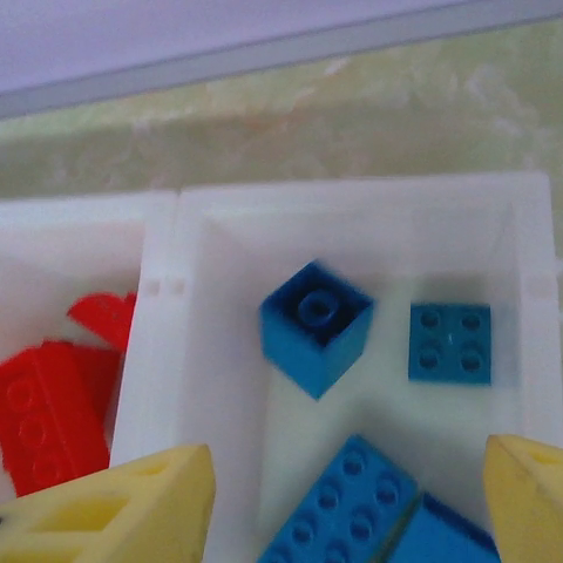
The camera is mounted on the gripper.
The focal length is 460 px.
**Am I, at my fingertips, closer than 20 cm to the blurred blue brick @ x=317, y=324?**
yes

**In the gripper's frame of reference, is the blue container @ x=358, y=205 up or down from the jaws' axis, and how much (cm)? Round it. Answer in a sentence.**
The gripper's vertical error to the blue container @ x=358, y=205, expressed in its own frame, is 3 cm up.

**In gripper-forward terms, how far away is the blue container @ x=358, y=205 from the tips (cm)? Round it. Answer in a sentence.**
Counting only the direction the gripper points, the blue container @ x=358, y=205 is ahead of the jaw tips by 7 cm.

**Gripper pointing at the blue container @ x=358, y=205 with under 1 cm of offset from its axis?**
no

